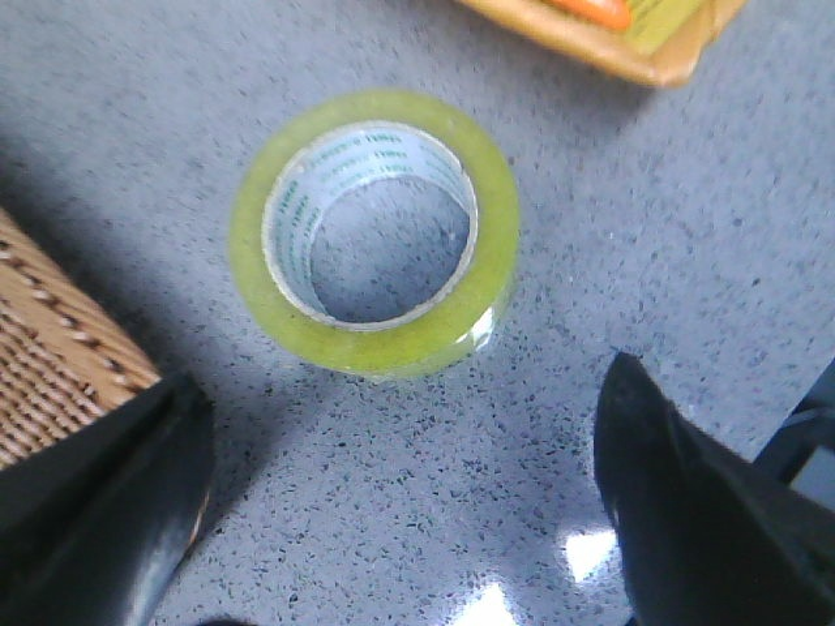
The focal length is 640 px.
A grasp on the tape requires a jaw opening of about 108 millimeters.
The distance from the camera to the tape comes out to 254 millimeters.
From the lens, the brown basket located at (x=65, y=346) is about 229 millimeters away.
